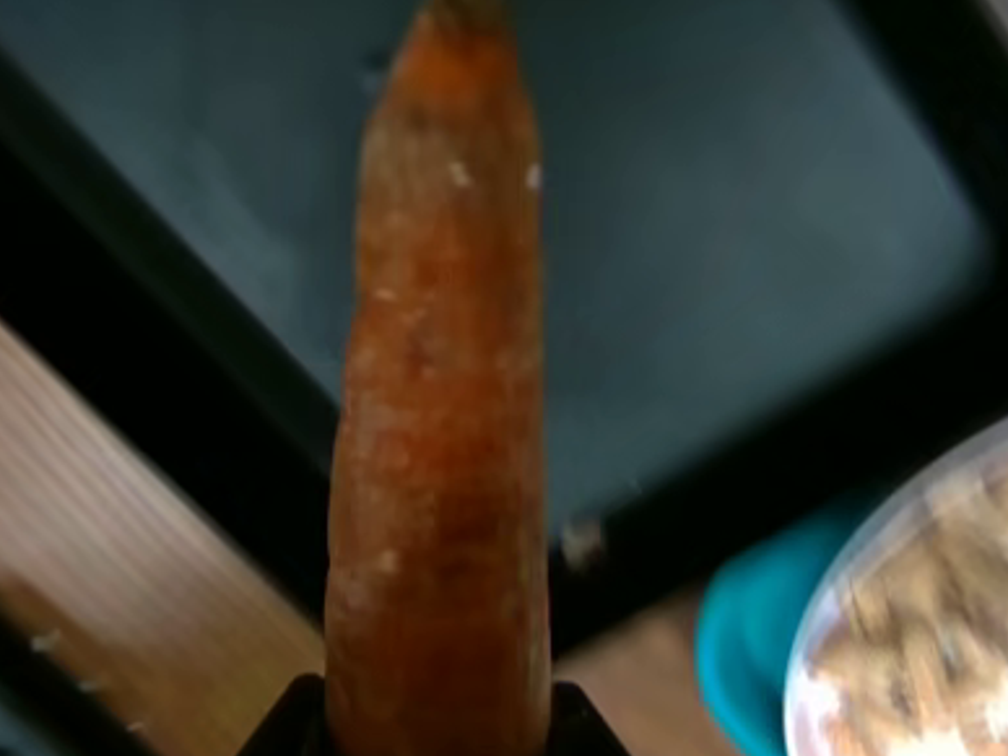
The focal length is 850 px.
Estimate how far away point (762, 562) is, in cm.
22.3
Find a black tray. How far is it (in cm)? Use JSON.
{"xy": [830, 237], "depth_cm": 18.9}
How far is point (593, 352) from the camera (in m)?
0.210
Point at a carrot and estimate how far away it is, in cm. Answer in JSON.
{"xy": [437, 601], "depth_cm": 7.6}
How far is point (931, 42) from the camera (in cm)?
17.0
